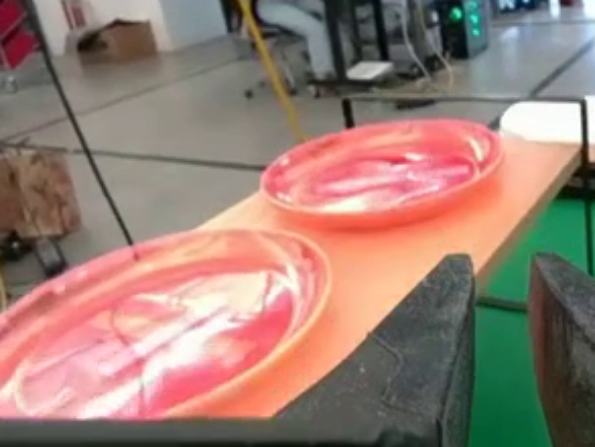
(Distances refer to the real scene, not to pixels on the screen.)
(1) Distance from the spot at column 143, row 366 to the spot at column 409, row 68?
Solution: 4.23 meters
(2) Can you tell if the spot at column 459, row 27 is closer to the camera than the spot at column 143, row 366? True or false?
Solution: false
(3) Given the spot at column 484, row 27 and the spot at column 208, row 45, return the one closer to the camera.
Solution: the spot at column 484, row 27
(4) What's the range from the camera to the spot at column 3, row 29?
Solution: 6.00 meters
(5) The spot at column 409, row 68 or the spot at column 126, row 305, which one's closer?
Solution: the spot at column 126, row 305
(6) Tell me the distance between the spot at column 459, row 27 and the spot at column 3, row 29.
Solution: 3.86 meters
